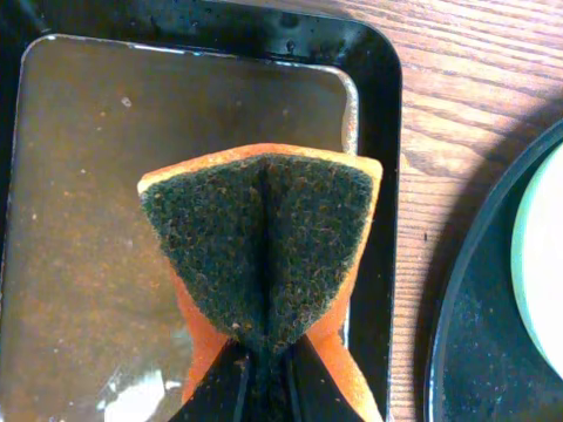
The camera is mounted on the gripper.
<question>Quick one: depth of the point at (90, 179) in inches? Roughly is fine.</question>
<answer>7 inches</answer>
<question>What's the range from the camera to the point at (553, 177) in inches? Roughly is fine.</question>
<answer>9 inches</answer>
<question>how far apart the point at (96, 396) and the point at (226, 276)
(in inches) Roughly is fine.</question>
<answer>6 inches</answer>
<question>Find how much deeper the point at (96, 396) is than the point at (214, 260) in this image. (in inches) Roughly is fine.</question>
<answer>4 inches</answer>
